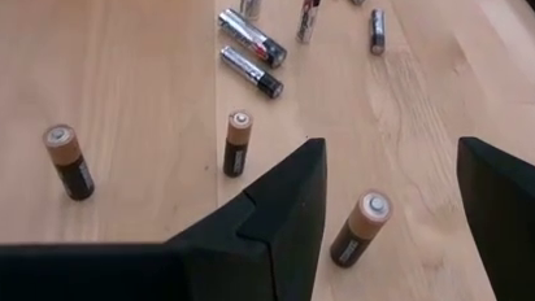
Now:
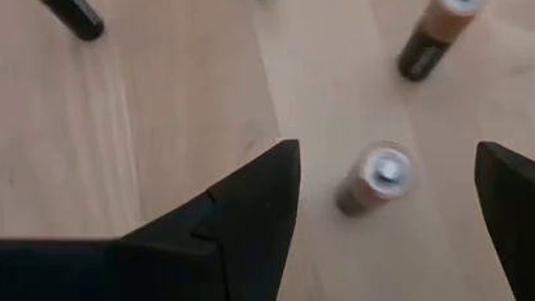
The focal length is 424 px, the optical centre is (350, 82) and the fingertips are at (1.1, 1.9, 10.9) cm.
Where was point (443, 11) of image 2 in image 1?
[362, 216]
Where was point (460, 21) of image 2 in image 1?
[375, 225]
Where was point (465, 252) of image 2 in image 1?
out of view
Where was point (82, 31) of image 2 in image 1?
[76, 193]
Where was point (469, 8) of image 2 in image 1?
[381, 216]
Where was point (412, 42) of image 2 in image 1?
[341, 236]
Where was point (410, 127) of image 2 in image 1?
out of view
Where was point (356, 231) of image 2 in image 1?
out of view
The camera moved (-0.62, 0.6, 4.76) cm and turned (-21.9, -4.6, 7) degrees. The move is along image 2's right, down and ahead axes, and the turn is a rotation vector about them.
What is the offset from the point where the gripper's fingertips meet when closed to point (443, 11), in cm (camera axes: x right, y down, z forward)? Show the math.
In image 1: (362, 216)
Lens distortion: small
With the camera's turn undone = (362, 216) rotated by (21.9, 4.6, -7) degrees = (401, 46)
Parallax in x = 401 - 443 = -42 px
Pixels from centre = 401 - 350 = 51 px
Depth = (focal length · move right - pixels from centre · move ahead) / parallax = (424 · (-0.62) - 51 · 4.76) / (-42) = (-262.88 - 242.76) / (-42) = -505.64 / (-42) = 12.0 cm
Right of the camera = (x - centre x) · depth / focal length = (443 - 350) · 12.0 / 424 = 2.6 cm
Down from the camera = (y - centre y) · depth / focal length = (11 - 82) · 12.0 / 424 = -2.0 cm
From the fingertips = (right, down, depth) - fingertips = (2.6, -2.0, 12.0) - (1.1, 1.9, 10.9) = (1.5, -3.9, 1.1) cm
Would the fingertips close on that exact spot? no
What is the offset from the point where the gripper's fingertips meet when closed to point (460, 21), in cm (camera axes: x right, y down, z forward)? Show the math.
In image 1: (375, 225)
Lens distortion: small
With the camera's turn undone = (375, 225) rotated by (21.9, 4.6, -7) degrees = (414, 53)
Parallax in x = 414 - 460 = -46 px
Pixels from centre = 414 - 350 = 64 px
Depth = (focal length · move right - pixels from centre · move ahead) / parallax = (424 · (-0.62) - 64 · 4.76) / (-46) = (-262.88 - 304.64) / (-46) = -567.52 / (-46) = 12.3 cm
Right of the camera = (x - centre x) · depth / focal length = (460 - 350) · 12.3 / 424 = 3.2 cm
Down from the camera = (y - centre y) · depth / focal length = (21 - 82) · 12.3 / 424 = -1.8 cm
From the fingertips = (right, down, depth) - fingertips = (3.2, -1.8, 12.3) - (1.1, 1.9, 10.9) = (2.1, -3.7, 1.4) cm
Would the fingertips close on that exact spot? no
